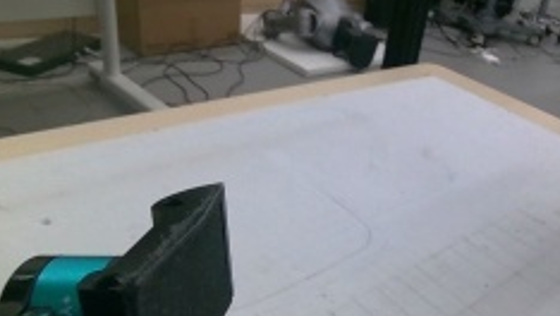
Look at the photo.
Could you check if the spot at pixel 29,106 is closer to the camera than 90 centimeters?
No
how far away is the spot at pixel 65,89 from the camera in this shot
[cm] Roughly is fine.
Approx. 213 centimeters
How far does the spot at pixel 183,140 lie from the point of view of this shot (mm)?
Approx. 487 millimeters
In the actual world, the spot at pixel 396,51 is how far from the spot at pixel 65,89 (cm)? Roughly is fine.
Approx. 127 centimeters
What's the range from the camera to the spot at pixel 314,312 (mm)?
Approx. 310 millimeters
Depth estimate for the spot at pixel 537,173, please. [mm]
Approx. 485 millimeters
